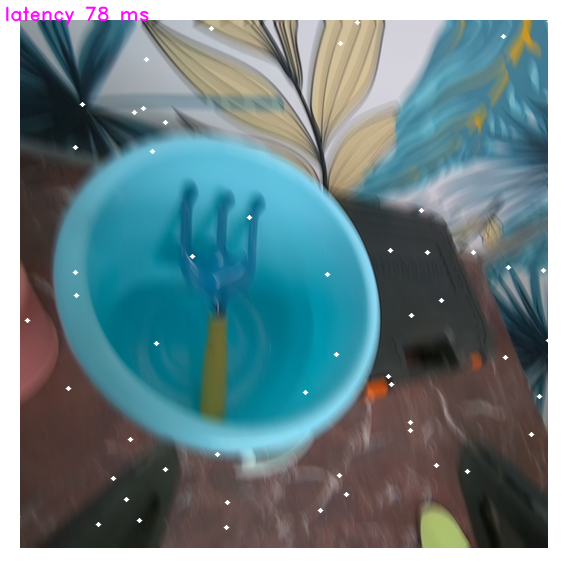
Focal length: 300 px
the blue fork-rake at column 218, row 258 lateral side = Left
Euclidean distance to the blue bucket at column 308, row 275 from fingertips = 0.225 m
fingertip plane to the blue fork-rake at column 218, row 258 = 0.195 m
